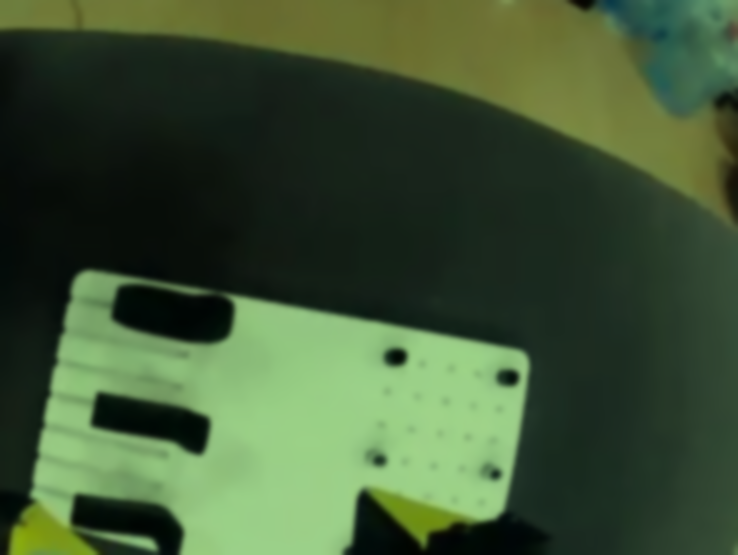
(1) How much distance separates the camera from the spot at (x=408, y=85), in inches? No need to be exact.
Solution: 14 in
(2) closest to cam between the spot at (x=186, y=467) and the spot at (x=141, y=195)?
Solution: the spot at (x=186, y=467)
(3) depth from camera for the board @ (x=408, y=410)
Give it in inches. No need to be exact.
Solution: 12 in
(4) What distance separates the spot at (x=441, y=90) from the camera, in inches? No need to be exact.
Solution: 14 in
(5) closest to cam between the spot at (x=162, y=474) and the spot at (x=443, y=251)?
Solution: the spot at (x=162, y=474)
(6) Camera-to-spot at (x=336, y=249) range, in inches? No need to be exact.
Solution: 12 in
